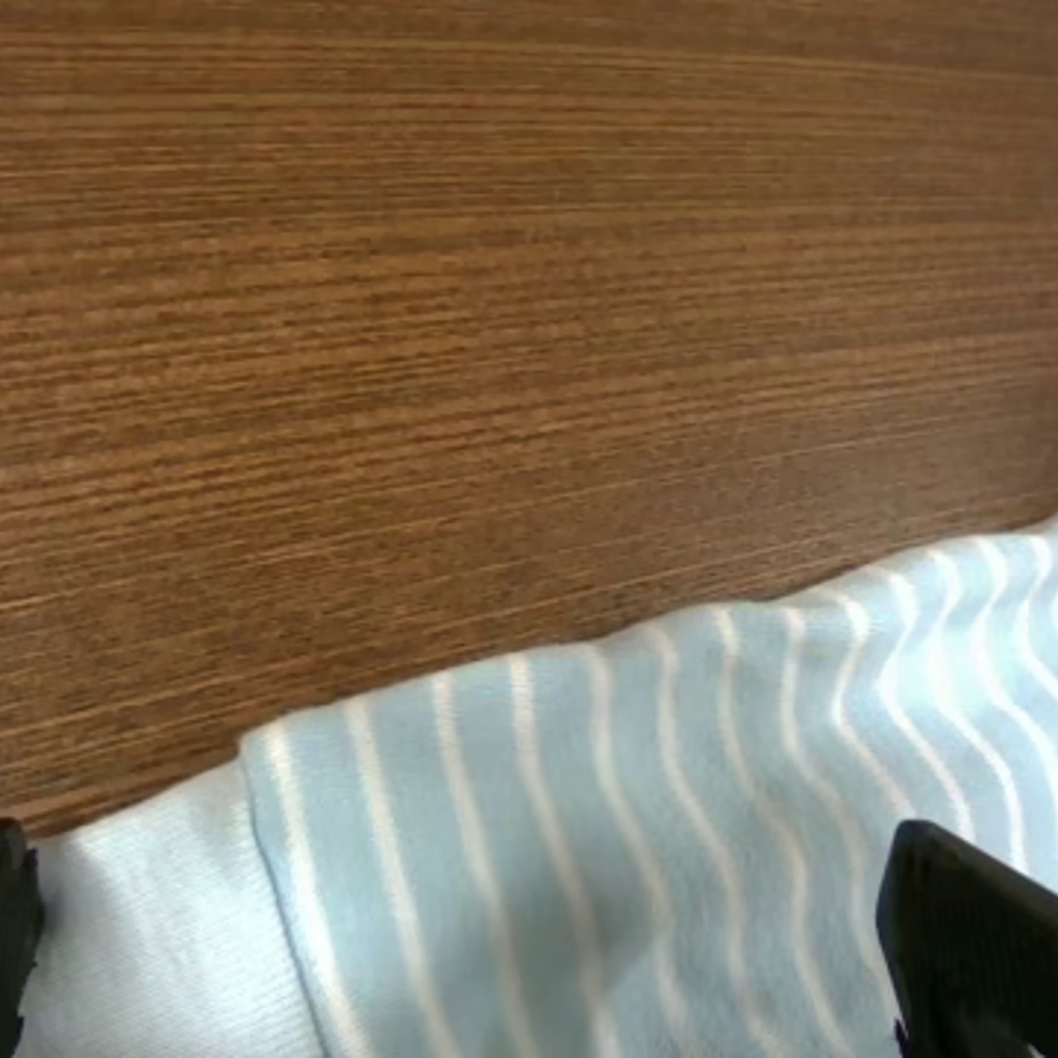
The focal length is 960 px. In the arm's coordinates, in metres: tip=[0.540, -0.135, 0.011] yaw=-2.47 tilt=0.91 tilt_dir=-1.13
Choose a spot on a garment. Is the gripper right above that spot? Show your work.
Garment: at (553, 839)
Spot straight below the gripper: (407, 883)
Offset right in the image ≈ 0.019 m
Offset up in the image ≈ 0.006 m
Image right, in the arm's axes = (cos(yaw), sin(yaw)) = (cos(-2.47), sin(-2.47)) = (-0.783, -0.622)
Image up, in the arm's axes = (-sin(yaw), cos(yaw)) = (0.622, -0.783)
Move = offset right × image right + offset up × image up = 0.019 × (-0.783, -0.622) + 0.006 × (0.622, -0.783) = (-0.011, -0.017) m
Goal = tip + move = (0.540, -0.135) + (-0.011, -0.017) = (0.529, -0.152) m
Length of the move = √((-0.011)² + (-0.017)²) = 0.02025 m
Lined up (within 0.02 m)? 0.02025 ≥ 0.02, so no
